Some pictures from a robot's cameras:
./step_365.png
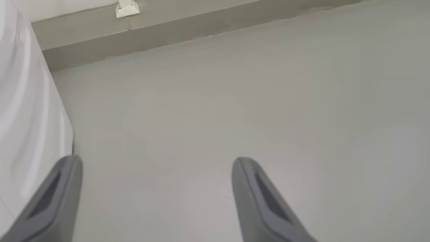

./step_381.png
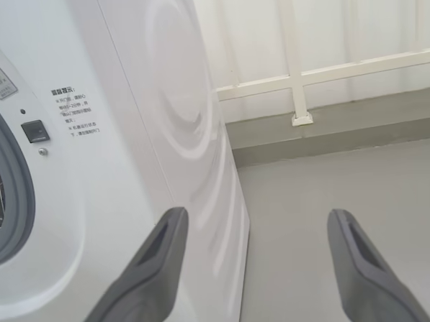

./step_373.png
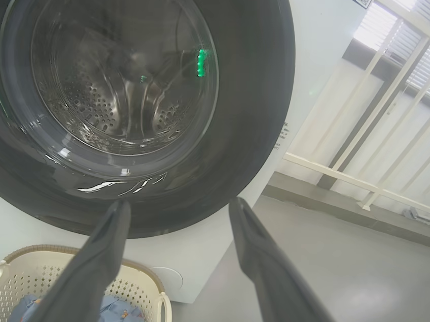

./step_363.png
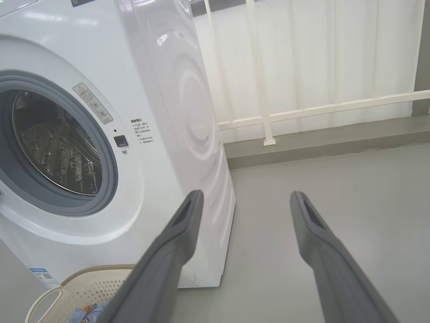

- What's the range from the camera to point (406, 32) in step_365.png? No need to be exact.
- About 41 inches
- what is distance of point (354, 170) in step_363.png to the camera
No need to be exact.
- About 38 inches
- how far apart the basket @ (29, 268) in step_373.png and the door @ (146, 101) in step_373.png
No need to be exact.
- About 15 inches
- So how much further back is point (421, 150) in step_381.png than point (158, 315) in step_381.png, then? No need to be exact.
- About 37 inches
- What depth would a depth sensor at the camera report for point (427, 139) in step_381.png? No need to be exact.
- About 43 inches
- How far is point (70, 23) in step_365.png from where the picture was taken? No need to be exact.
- About 46 inches
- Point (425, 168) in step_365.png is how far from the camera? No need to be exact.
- About 27 inches
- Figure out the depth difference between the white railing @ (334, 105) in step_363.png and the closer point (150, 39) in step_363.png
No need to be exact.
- About 30 inches
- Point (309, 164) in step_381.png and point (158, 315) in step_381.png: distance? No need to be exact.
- About 43 inches
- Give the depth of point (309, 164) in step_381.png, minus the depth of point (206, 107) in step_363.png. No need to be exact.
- 16 inches
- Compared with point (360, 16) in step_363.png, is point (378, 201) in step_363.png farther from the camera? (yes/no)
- No
